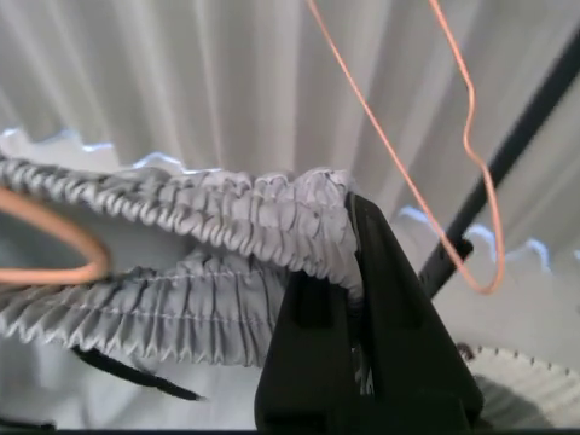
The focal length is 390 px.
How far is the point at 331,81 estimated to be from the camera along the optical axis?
3.317ft

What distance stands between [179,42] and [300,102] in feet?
1.185

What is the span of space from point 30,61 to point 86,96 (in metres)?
0.175

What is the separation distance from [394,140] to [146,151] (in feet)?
2.944

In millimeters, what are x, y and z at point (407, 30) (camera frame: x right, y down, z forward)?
(260, -415, 853)

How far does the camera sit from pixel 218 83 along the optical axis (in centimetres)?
111.0

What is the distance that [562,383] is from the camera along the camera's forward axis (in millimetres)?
731

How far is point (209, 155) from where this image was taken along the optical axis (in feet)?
4.602

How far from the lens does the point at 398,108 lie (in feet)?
3.339

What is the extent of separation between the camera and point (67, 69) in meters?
1.224

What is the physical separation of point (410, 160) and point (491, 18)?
43.5 centimetres

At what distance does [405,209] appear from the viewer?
1.359 meters

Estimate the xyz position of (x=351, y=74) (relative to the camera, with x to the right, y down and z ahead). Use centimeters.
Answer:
(15.3, -36.2, 97.9)

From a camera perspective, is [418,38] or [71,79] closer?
[418,38]

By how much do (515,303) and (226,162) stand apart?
1.069 m

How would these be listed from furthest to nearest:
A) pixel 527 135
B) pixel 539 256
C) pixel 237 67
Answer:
pixel 539 256 → pixel 237 67 → pixel 527 135

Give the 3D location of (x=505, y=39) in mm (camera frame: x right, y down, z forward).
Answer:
(464, -384, 816)

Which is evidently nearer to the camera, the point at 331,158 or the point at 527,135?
the point at 527,135

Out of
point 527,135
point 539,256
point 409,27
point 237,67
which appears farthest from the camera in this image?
point 539,256

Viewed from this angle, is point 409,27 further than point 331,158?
No

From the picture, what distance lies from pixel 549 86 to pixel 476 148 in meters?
0.802

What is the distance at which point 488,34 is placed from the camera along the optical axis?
818 mm

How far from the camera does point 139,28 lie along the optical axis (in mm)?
1061
